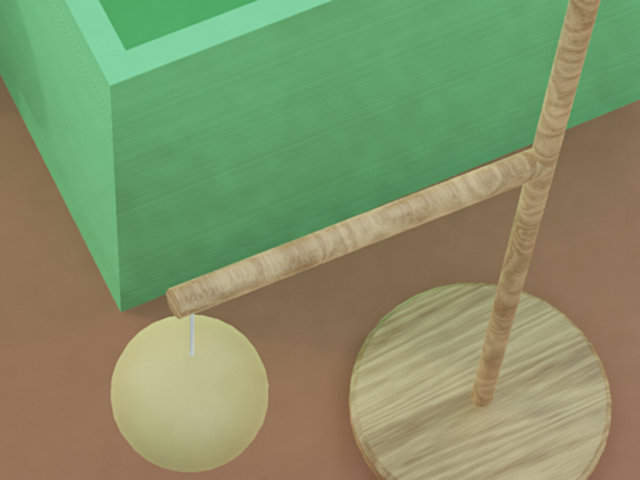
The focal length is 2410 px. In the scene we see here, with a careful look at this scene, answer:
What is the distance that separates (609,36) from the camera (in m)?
1.243

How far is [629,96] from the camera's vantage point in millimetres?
1316

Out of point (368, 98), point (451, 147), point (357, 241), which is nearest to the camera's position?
point (357, 241)

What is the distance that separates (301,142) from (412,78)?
63mm

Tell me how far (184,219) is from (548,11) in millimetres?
207

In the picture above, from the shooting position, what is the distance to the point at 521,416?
121.5 centimetres

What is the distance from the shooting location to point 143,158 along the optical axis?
3.683 ft

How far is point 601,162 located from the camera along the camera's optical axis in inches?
51.39

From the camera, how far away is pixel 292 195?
4.024 ft

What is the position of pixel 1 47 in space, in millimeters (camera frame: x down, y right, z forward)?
(-102, -168, 1276)

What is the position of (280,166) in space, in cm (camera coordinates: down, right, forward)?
(-3.6, -2.0, 119.4)

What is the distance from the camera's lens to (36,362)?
1231 millimetres

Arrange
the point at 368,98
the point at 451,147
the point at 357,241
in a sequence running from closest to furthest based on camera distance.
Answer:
the point at 357,241
the point at 368,98
the point at 451,147

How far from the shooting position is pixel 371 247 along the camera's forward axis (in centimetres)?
127.3

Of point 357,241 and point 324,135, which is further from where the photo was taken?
point 324,135

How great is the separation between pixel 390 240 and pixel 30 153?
0.198 meters

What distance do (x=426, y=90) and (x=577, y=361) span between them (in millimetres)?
161

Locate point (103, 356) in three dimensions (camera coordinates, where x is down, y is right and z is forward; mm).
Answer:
(60, -111, 1235)

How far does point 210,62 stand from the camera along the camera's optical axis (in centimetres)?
107.8

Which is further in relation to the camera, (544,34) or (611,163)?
(611,163)

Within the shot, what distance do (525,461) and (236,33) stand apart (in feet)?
0.916

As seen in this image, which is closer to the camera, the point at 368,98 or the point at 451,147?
the point at 368,98

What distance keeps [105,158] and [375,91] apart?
14.0 centimetres
